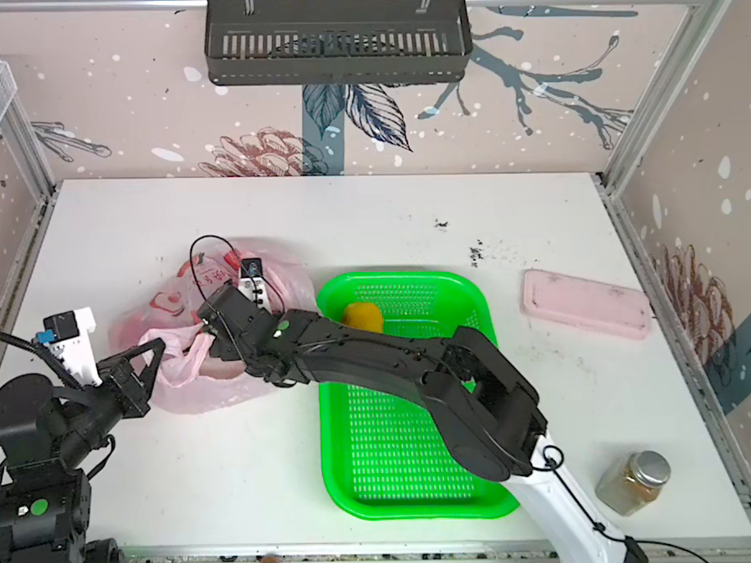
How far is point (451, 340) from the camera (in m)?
0.590
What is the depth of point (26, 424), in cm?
55.3
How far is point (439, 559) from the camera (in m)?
0.809
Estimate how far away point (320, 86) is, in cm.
113.9
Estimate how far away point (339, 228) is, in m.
1.175
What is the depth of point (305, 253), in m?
1.125
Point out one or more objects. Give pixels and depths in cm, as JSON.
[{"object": "black hanging wire basket", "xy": [250, 40], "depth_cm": 97.4}, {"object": "small glass jar", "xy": [639, 483], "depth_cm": 75.3}]
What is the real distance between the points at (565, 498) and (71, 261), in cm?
90.7
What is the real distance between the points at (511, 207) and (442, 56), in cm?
40.6
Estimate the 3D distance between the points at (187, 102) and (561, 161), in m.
0.782
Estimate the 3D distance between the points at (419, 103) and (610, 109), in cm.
37.7
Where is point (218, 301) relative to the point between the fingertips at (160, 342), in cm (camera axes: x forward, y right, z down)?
-1.8, 7.7, -5.6
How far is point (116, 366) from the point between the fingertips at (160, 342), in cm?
10.2
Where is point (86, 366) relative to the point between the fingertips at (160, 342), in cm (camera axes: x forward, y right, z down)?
-8.5, -6.4, 1.1
